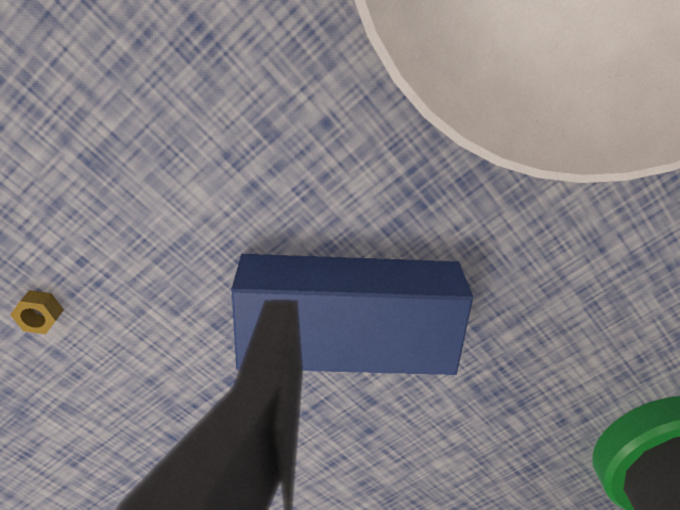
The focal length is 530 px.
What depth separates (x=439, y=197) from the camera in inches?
9.86

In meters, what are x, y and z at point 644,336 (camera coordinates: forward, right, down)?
(0.295, 0.168, 0.045)

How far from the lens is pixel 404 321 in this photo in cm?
24.4

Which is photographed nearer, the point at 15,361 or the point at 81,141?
the point at 81,141

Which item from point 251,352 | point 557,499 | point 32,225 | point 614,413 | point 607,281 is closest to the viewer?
point 251,352

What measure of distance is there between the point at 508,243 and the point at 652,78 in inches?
3.68

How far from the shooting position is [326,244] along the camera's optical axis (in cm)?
26.2

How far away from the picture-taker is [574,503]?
36.7 cm

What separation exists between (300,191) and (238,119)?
4.2cm

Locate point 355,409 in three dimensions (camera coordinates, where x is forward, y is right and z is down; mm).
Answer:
(319, 9, 93)

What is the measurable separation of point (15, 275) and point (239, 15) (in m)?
0.172

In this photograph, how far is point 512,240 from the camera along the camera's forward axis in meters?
0.263

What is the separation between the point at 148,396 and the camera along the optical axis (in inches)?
12.24

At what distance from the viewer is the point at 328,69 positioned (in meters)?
0.221

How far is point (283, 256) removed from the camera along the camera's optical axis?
0.262 meters

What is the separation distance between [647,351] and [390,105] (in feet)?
0.673

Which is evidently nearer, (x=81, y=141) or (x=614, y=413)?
(x=81, y=141)
